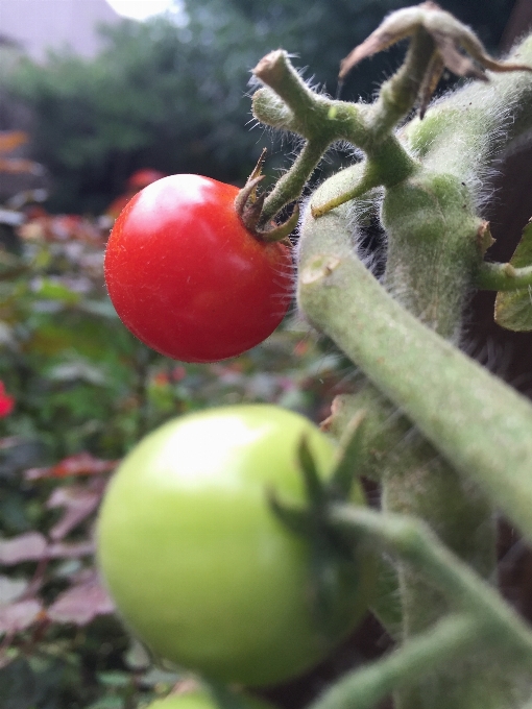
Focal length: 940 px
Q1. Tell me how far into the scene the green sepal located at (347, 460) sits, measured from the camera. A rough figure will do. Use a full sentence.
A1. The photo places the green sepal located at (347, 460) at a depth of 0.09 m.

Q2. how far the tomato calyx located at (319, 527) from the unripe green tomato located at (221, 546)
A rough figure will do. Use a full sentence.
A2. The segment joining the tomato calyx located at (319, 527) and the unripe green tomato located at (221, 546) has a length of 0.01 m.

Q3. So which is further, the tomato calyx located at (319, 527) or the red cherry tomato located at (194, 271)? Use a full sentence.
A3. Of the pair the tomato calyx located at (319, 527) and the red cherry tomato located at (194, 271), the one farther out is the red cherry tomato.

Q4. Quick one: depth of the unripe green tomato located at (221, 546)? A rough figure will do. Use a full sentence.
A4. From the viewpoint of this photo, the unripe green tomato located at (221, 546) is 0.08 m away.

Q5. What is the distance between the camera and the spot at pixel (487, 558)? A rough figure will do. Use a full sentence.
A5. The spot at pixel (487, 558) lies at roughly 0.10 m from the camera.

Q6. So how far is the red cherry tomato located at (194, 271) from the spot at pixel (487, 558)? A rough figure will do. Use a full sentence.
A6. The spot at pixel (487, 558) lies at a distance from the red cherry tomato located at (194, 271) of about 0.06 m.

